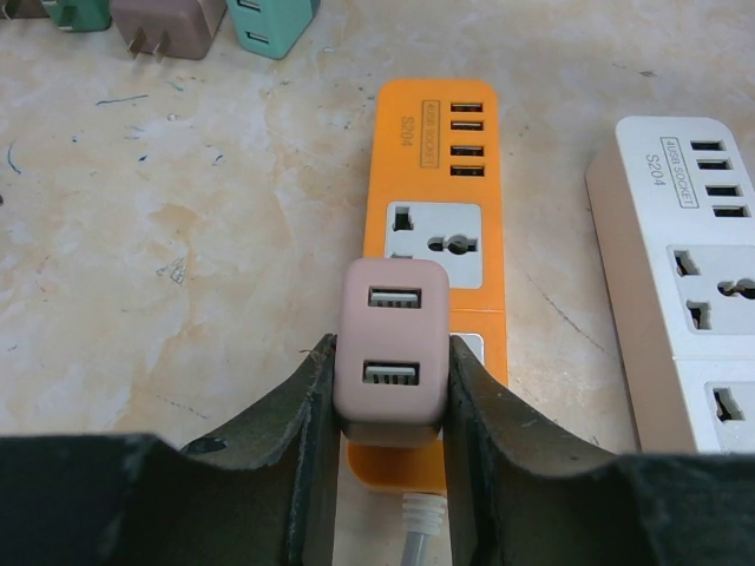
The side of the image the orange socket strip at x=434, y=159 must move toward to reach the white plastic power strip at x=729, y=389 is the right.
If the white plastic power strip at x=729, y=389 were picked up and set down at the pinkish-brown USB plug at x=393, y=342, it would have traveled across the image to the left.
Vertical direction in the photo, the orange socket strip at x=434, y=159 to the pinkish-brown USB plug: down.
